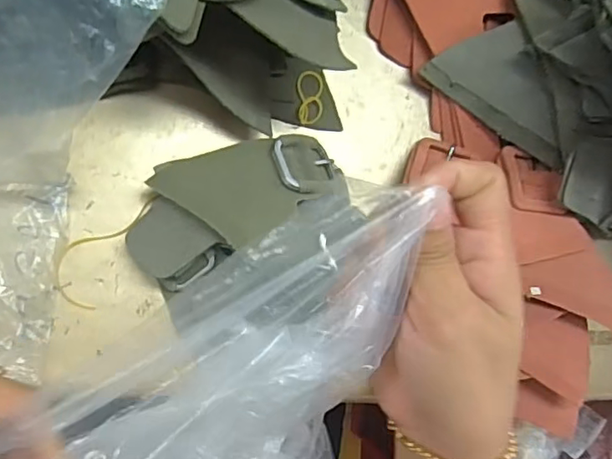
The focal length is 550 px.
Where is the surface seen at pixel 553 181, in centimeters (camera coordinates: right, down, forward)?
(17.4, -3.2, 42.7)

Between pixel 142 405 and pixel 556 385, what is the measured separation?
330mm

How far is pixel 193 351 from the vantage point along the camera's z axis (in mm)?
202

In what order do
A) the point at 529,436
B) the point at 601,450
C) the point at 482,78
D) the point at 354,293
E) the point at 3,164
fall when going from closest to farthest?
the point at 354,293, the point at 3,164, the point at 482,78, the point at 529,436, the point at 601,450

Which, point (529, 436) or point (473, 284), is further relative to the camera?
point (529, 436)

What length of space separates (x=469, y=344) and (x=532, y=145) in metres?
0.252

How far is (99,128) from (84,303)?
0.120 m

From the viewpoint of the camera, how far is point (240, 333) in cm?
20.5

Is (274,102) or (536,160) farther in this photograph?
(536,160)

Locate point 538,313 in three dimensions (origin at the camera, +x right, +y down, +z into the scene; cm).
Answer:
(15.8, 6.0, 40.3)

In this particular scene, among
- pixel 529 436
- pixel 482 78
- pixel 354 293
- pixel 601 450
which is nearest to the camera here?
pixel 354 293

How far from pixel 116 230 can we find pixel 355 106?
0.641 ft

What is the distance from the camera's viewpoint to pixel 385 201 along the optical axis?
223 millimetres

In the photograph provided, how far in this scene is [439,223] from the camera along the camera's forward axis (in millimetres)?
228

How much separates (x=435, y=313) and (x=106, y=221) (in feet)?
0.780

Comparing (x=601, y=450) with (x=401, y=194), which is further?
(x=601, y=450)

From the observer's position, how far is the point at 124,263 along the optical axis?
0.363m

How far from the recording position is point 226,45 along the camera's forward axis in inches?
14.13

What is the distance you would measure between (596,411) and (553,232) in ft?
1.283

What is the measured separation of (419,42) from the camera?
0.421 metres

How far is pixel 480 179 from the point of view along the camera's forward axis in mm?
238

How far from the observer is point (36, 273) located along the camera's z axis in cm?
33.3

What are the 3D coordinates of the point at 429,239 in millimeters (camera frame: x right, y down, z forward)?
(47, 5, 227)
